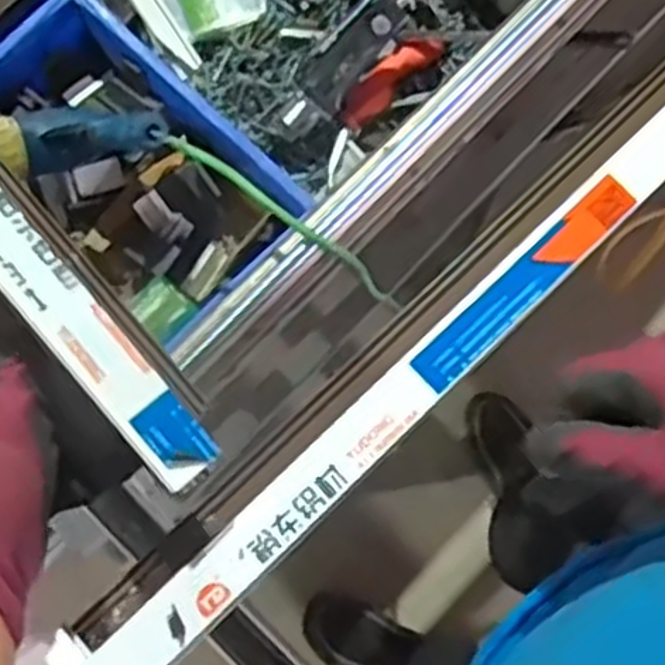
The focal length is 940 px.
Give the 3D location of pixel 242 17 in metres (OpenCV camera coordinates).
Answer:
(-0.099, -0.346, 1.030)

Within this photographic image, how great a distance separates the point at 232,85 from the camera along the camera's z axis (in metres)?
1.026

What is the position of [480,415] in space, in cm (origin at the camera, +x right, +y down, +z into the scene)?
(22.7, 12.8, 145.7)

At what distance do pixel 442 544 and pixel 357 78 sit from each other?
0.794 m

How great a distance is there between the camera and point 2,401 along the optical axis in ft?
1.433

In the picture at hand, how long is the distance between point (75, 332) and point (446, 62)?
0.724 meters

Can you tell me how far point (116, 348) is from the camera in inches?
17.37

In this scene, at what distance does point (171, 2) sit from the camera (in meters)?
1.029

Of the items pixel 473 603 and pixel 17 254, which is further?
pixel 473 603

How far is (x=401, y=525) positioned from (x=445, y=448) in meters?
0.139

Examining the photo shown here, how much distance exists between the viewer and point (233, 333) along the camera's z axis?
31.00 inches

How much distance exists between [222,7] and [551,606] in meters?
0.746

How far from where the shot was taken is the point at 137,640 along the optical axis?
0.455m

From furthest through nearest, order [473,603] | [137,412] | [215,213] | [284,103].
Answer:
[473,603]
[284,103]
[215,213]
[137,412]

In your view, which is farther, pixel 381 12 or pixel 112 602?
pixel 381 12

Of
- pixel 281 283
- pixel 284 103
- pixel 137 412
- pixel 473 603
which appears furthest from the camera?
pixel 473 603

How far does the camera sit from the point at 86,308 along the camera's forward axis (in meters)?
0.440

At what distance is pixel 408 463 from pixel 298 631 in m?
0.304

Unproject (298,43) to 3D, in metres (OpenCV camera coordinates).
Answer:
(-0.037, -0.318, 1.034)

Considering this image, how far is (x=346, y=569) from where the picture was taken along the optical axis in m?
1.449

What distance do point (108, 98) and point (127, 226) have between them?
0.137 m

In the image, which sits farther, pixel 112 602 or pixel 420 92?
pixel 420 92

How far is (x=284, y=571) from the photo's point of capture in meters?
1.414
